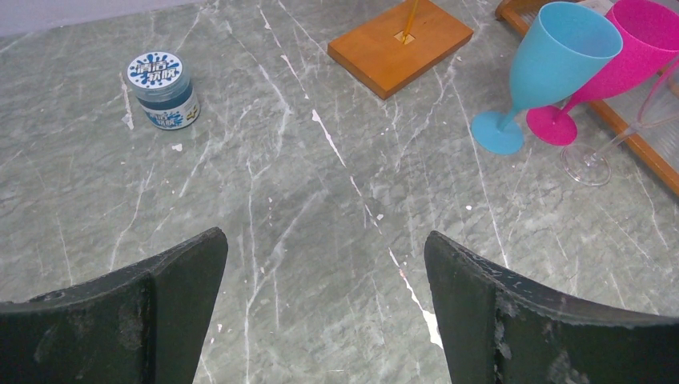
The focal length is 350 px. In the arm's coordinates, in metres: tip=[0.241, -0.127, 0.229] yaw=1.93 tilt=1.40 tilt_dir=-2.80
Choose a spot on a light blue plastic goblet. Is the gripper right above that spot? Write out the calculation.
Light blue plastic goblet: pixel (578, 40)
Going straight down, the gripper lands at: (308, 320)
Error right in the picture ~ 0.272 m
Error up in the picture ~ 0.273 m
Picture right, in the arm's axes = (cos(yaw), sin(yaw)) = (cos(1.93), sin(1.93)) = (-0.352, 0.936)
Picture up, in the arm's axes = (-sin(yaw), cos(yaw)) = (-0.936, -0.352)
Move = error right * picture right + error up * picture up = 0.272 * (-0.352, 0.936) + 0.273 * (-0.936, -0.352) = (-0.351, 0.158) m
Goal = tip + move = (0.241, -0.127) + (-0.351, 0.158) = (-0.110, 0.031) m
Distance to move = sqrt((-0.351)**2 + 0.158**2) = 0.385 m
Lined up (within 0.02 m)? 0.385 >= 0.02, so no
